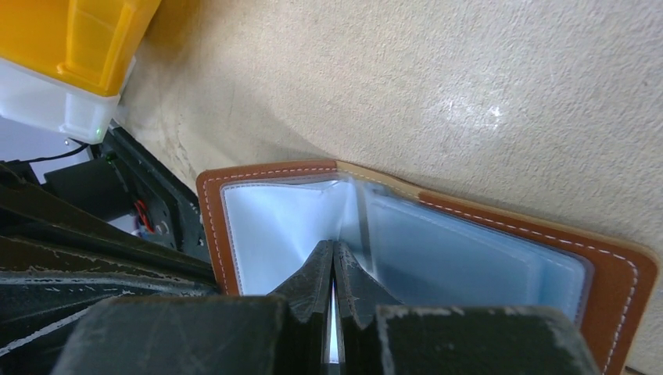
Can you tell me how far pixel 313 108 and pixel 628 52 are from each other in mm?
97

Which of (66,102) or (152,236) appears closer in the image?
(66,102)

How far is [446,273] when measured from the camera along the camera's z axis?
0.11 m

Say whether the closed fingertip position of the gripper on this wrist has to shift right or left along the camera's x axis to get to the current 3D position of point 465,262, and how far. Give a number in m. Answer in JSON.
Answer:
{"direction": "right", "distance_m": 0.042}

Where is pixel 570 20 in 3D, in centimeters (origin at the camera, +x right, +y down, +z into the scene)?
(5.0, -3.7, 7.1)

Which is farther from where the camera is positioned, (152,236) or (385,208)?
(152,236)

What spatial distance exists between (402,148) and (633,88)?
0.06 m

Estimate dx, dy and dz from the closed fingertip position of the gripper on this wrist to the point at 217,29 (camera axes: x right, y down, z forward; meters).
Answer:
(-0.055, -0.104, 0.012)

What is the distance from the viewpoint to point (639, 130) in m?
0.07

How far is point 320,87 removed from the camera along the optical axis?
129mm

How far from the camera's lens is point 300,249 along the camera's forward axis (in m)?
0.15

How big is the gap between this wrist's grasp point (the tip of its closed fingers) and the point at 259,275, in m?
0.03

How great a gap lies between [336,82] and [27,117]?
0.29m

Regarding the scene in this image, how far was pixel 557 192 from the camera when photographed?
0.09m

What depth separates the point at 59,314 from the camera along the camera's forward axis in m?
0.12

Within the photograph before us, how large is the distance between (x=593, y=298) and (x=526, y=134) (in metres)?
0.04

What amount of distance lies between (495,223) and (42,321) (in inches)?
5.89

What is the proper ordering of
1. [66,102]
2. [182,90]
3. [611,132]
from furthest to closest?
[66,102] > [182,90] > [611,132]

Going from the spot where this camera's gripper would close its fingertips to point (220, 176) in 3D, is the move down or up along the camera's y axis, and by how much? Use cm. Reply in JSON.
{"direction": "up", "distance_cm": 3.3}

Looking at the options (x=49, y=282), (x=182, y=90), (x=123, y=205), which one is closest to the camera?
(x=49, y=282)

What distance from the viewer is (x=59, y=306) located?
11.4 cm

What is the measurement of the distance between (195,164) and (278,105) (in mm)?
119

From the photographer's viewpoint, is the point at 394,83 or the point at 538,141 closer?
the point at 538,141

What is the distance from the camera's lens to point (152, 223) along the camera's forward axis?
0.34 metres

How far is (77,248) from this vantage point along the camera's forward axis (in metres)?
0.12

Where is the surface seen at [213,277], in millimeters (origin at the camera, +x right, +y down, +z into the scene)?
(-53, 36, 143)

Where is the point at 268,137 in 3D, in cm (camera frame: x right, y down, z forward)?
(-3.4, -2.7, 16.5)
